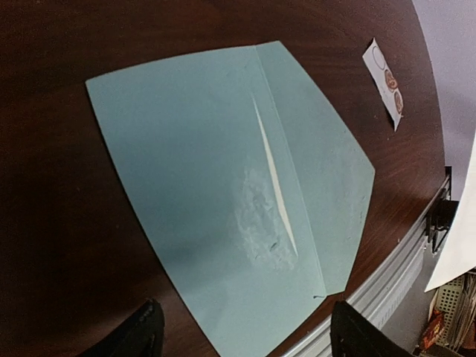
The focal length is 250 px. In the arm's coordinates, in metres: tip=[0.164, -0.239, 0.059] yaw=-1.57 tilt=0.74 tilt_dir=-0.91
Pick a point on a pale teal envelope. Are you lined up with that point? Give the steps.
Pale teal envelope: at (247, 178)
Spot straight below the gripper: (194, 278)
Gap right in the image ≈ 0.035 m
Gap up in the image ≈ 0.057 m
Image right, in the arm's axes = (cos(yaw), sin(yaw)) = (cos(-1.57), sin(-1.57)) = (0.001, -1.000)
Image up, in the arm's axes = (-sin(yaw), cos(yaw)) = (1.000, 0.001)
Move = gap right × image right + gap up × image up = 0.035 × (0.001, -1.000) + 0.057 × (1.000, 0.001) = (0.057, -0.035) m
New position = tip + move = (0.164, -0.239) + (0.057, -0.035) = (0.221, -0.274) m
Length of the move = √(0.057² + (-0.035)²) = 0.067 m
Lined up (within 0.02 m)? 0.067 ≥ 0.02, so no
